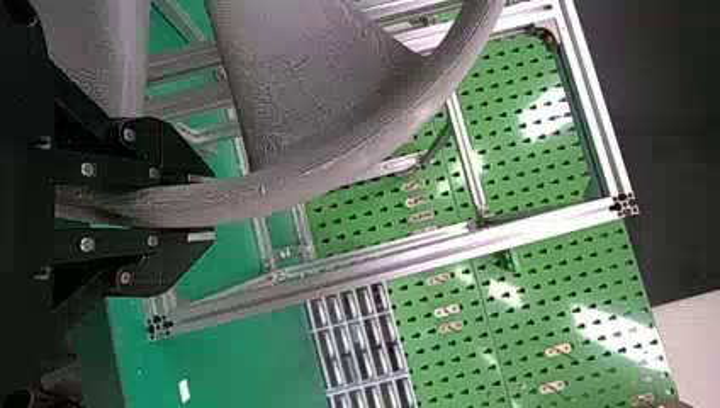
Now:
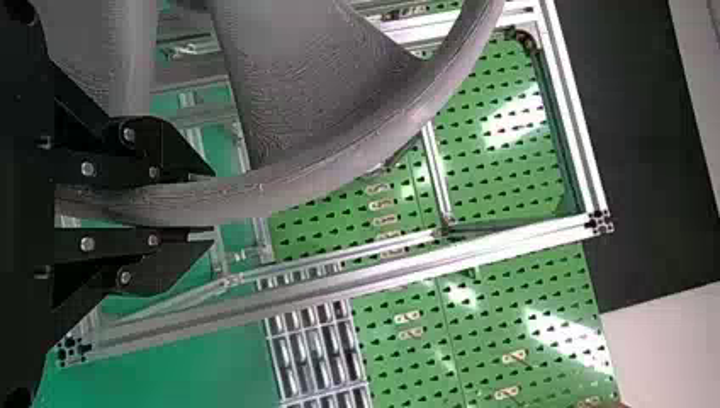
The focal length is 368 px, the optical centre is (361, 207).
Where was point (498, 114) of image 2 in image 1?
[533, 106]
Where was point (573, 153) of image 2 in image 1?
[595, 139]
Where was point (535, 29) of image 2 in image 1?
[554, 25]
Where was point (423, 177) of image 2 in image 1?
[458, 172]
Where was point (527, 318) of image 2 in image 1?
[571, 312]
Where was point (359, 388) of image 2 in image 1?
[401, 379]
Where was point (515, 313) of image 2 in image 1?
[558, 307]
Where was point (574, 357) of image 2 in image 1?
[624, 352]
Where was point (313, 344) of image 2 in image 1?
[356, 337]
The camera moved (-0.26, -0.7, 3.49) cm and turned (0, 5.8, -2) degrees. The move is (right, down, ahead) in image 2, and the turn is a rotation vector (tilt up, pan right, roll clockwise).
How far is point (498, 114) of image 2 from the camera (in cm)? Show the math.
In image 1: (533, 106)
Lens distortion: small
Without the rotation = (533, 106) rotated by (0, -5.8, 2) degrees = (493, 115)
Shift in x = 493 - 498 = -5 px, too small to triangulate
Estimated depth: about 118.7 cm
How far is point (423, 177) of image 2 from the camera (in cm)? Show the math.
In image 1: (458, 172)
Lens distortion: small
Without the rotation = (458, 172) rotated by (0, -5.8, 2) degrees = (420, 175)
Shift in x = 420 - 423 = -3 px, too small to triangulate
Estimated depth: about 115.0 cm
